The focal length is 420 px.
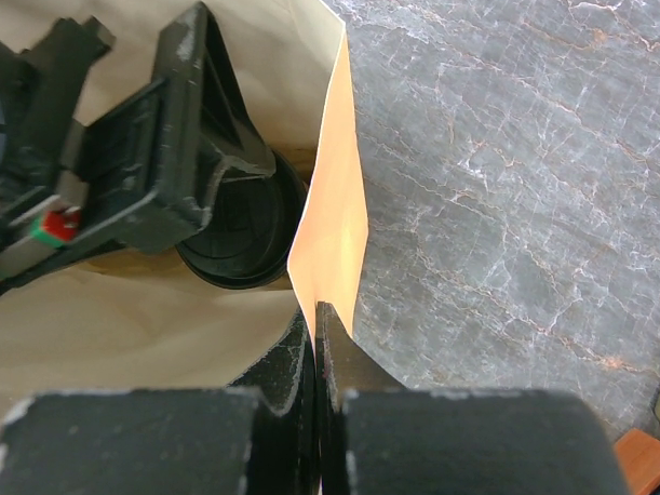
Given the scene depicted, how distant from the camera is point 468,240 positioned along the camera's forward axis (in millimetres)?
368

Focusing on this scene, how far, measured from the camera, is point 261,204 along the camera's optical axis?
236mm

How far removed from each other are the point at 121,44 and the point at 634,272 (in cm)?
41.8

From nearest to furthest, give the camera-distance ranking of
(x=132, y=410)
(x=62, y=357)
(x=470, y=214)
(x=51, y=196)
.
(x=132, y=410), (x=51, y=196), (x=62, y=357), (x=470, y=214)

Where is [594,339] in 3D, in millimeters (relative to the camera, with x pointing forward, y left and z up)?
(366, -230, -80)

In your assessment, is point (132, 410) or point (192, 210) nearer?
point (132, 410)

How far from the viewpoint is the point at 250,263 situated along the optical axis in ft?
0.783

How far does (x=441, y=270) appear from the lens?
36.6 cm

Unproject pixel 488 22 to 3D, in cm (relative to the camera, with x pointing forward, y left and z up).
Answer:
(37.5, -14.0, 19.9)

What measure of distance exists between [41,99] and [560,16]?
420 millimetres

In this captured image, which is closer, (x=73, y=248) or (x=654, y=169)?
(x=73, y=248)

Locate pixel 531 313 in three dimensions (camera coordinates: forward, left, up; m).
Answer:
(0.366, -0.175, -0.058)

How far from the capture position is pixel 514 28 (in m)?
0.375

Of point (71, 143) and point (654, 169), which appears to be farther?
point (654, 169)

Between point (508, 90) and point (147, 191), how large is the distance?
363 mm

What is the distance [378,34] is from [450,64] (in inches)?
2.72

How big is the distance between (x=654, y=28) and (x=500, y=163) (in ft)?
0.595

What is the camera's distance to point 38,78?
0.115m

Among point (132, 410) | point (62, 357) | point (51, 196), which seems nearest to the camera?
point (132, 410)

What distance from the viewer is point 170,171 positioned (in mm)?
99

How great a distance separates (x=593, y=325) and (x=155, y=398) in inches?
16.40

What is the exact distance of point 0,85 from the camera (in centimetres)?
10.8

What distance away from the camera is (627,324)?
36.7 centimetres
